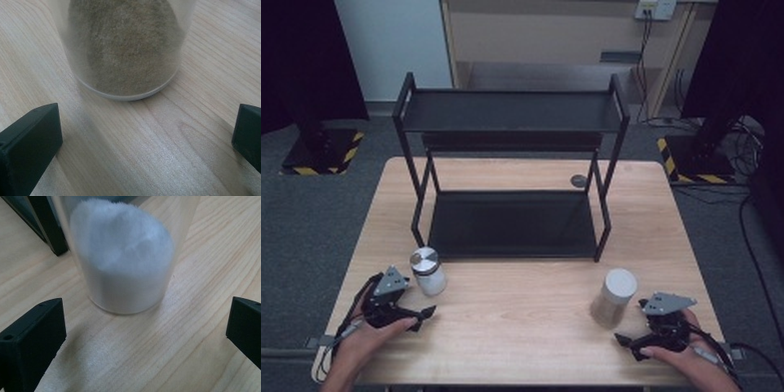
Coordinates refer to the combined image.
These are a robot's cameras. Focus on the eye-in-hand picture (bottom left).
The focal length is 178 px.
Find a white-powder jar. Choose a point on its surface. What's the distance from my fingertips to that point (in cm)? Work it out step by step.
Where the fingertips would meet: pixel (141, 305), depth: about 11.4 cm
White-powder jar: pixel (125, 265), depth: about 9.4 cm
Forward = object depth - fingertip depth = 9.4 - 11.4 = -2.0 cm
Right of the fingertips: about -1.0 cm
Down from the fingertips: about -2.3 cm
Total distance = sqrt(forward^2 + right^2 + down^2) = sqrt((-2.0)^2 + (-1.0)^2 + (-2.3)^2) = 3.2 cm
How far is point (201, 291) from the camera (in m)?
0.15
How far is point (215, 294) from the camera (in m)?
0.15
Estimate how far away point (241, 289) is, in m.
0.15
